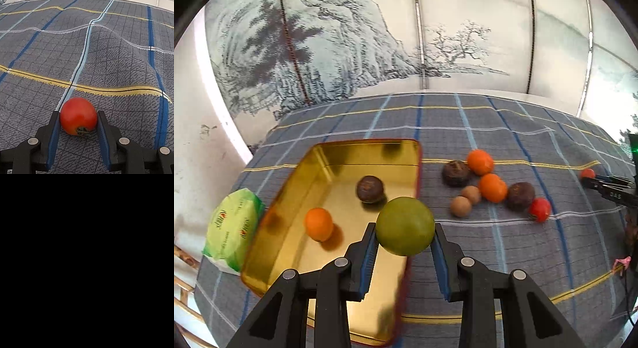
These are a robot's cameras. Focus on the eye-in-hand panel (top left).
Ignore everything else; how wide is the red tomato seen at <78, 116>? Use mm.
30 mm.
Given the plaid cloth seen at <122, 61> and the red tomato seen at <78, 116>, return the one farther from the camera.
The plaid cloth.
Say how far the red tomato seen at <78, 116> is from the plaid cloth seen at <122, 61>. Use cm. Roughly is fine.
8 cm.
